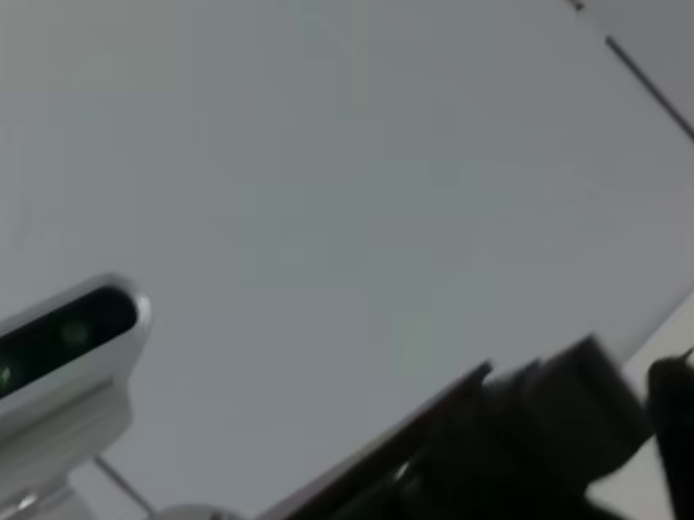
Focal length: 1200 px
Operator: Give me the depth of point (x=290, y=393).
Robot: 29.6 inches
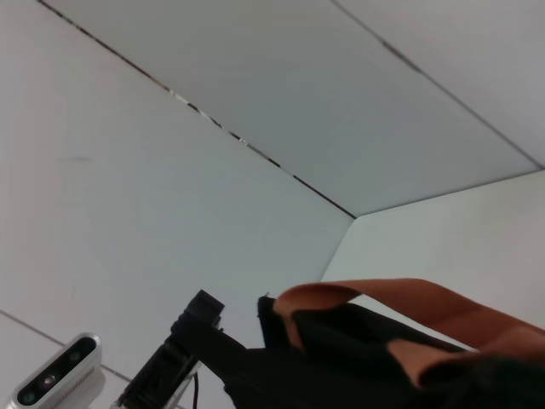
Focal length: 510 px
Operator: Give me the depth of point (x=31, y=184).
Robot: 29.9 inches
